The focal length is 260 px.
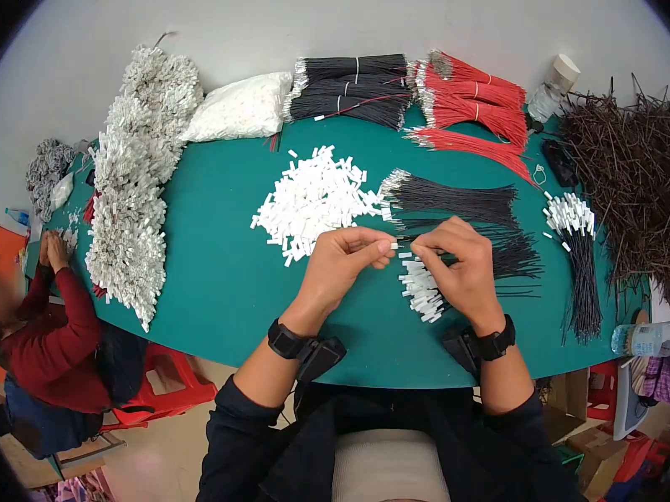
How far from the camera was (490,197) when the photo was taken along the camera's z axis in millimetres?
366

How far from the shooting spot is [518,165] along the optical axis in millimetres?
381

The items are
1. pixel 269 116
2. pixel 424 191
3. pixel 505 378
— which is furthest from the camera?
pixel 269 116

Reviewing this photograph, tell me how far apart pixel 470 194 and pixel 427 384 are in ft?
0.99

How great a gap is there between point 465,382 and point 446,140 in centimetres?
40.4

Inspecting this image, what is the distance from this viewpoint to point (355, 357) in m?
0.34

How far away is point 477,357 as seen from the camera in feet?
0.92

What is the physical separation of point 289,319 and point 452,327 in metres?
0.22

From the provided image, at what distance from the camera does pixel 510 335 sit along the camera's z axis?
0.818 feet

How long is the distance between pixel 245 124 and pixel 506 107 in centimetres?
51.8

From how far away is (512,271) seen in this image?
0.34 m

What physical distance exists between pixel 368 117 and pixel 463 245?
0.31m

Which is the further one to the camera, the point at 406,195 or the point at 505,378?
the point at 406,195

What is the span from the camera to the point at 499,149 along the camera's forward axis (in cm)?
38.9

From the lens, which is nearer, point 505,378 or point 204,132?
point 505,378

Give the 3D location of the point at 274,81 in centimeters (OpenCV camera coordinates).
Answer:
(-12.4, -34.2, 42.9)

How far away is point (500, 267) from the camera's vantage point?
0.35 metres

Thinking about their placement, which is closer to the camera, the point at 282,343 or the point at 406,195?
the point at 282,343

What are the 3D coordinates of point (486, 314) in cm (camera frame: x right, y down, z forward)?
(16.8, 7.0, 24.4)

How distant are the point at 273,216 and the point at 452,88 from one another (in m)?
0.41

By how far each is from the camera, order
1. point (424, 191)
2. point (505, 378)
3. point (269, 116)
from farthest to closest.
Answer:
point (269, 116) > point (424, 191) > point (505, 378)

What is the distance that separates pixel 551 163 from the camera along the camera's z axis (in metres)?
0.37

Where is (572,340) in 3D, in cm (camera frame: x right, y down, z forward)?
(42.5, 16.0, 29.1)
